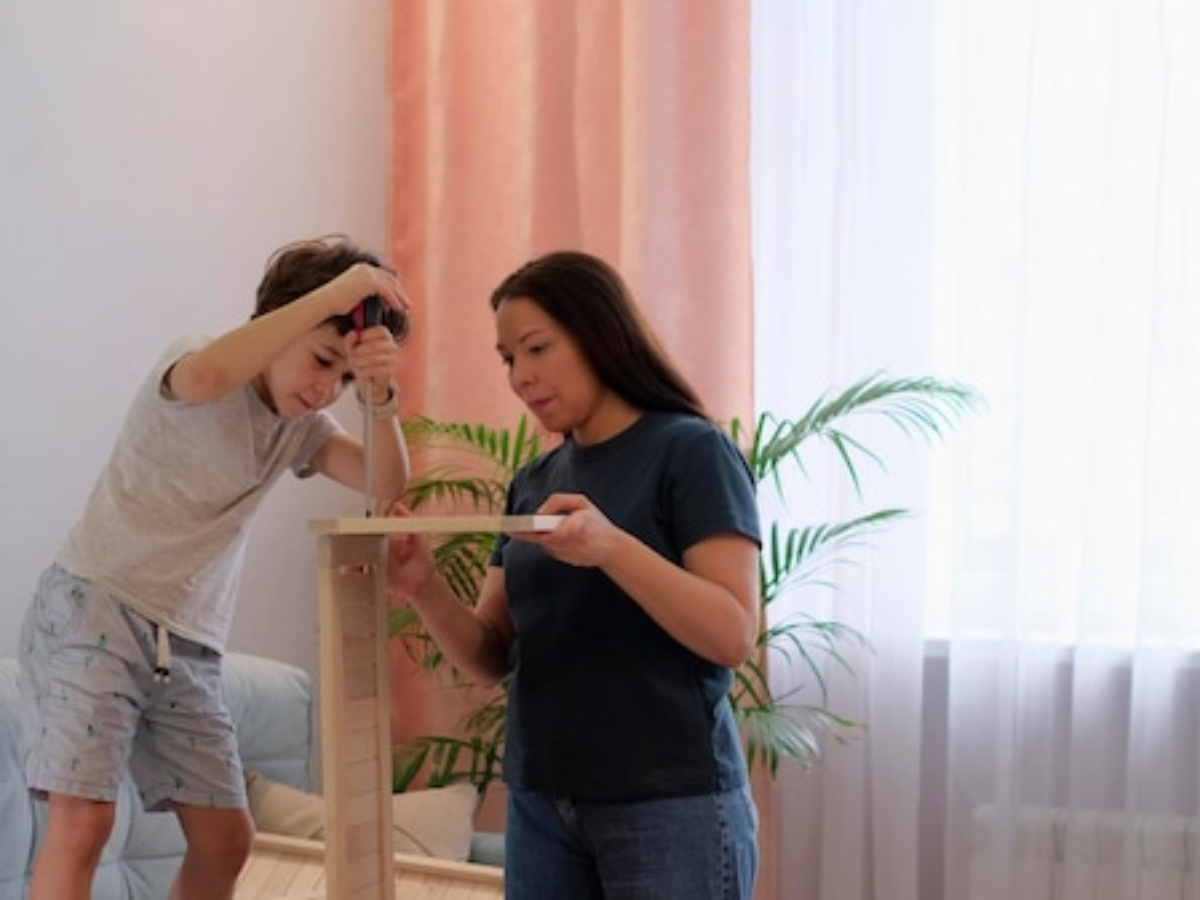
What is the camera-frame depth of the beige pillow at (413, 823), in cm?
351.8
